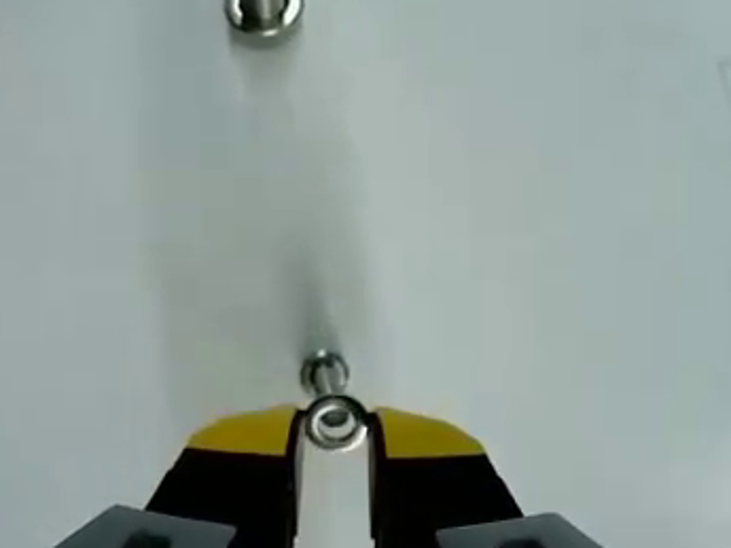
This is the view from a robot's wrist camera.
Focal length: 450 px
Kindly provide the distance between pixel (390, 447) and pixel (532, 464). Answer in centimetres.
14.9 centimetres
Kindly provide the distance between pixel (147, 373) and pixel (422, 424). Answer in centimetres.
13.1 centimetres
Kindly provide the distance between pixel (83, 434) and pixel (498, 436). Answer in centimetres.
19.5 centimetres
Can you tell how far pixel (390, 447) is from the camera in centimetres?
9.3 centimetres
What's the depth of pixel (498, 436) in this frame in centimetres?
20.0 centimetres
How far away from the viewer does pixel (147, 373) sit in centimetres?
17.7 centimetres
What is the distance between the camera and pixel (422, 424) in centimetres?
10.3 centimetres
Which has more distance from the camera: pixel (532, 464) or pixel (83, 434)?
pixel (532, 464)
